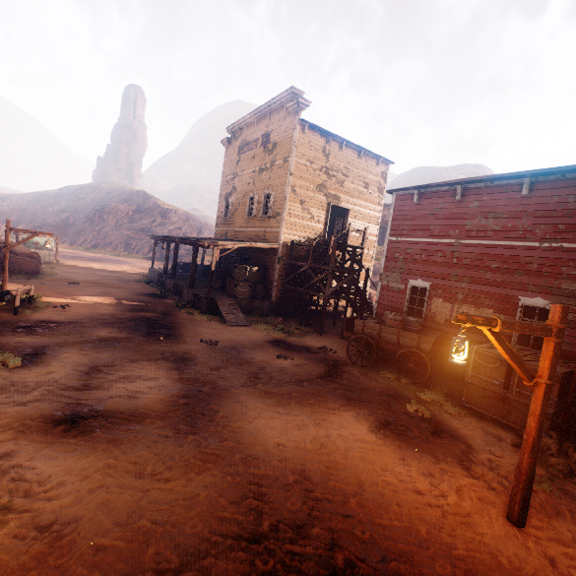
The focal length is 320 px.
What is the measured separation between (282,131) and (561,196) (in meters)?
14.1

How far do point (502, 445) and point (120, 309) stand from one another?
15.0 meters

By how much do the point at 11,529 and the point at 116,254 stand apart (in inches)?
1962

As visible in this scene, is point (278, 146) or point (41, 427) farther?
point (278, 146)

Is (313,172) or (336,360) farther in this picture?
(313,172)

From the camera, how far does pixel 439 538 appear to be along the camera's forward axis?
4398mm

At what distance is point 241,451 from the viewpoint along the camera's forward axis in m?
5.68

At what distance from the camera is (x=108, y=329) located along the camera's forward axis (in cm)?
1155

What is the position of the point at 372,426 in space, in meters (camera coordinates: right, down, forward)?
(1.93, 3.14, 7.22)

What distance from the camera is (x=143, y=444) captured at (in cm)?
547

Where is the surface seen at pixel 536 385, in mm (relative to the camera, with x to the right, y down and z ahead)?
(3703, 1446, 4706)

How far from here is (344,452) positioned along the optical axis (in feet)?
20.0

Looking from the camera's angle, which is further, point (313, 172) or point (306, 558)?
point (313, 172)

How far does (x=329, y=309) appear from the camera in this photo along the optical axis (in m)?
20.8

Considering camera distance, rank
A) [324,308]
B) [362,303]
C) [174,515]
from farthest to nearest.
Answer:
[362,303], [324,308], [174,515]

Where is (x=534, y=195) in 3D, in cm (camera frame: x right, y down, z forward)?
(768, -290, 969)

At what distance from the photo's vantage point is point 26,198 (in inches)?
2707

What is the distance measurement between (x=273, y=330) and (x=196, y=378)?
6270 millimetres

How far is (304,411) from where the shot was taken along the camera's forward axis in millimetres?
7486

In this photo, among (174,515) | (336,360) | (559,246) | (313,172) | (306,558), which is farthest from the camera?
(313,172)

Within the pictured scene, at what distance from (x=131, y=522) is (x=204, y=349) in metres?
7.07

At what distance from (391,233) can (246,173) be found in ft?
39.8

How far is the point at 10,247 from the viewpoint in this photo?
13482mm
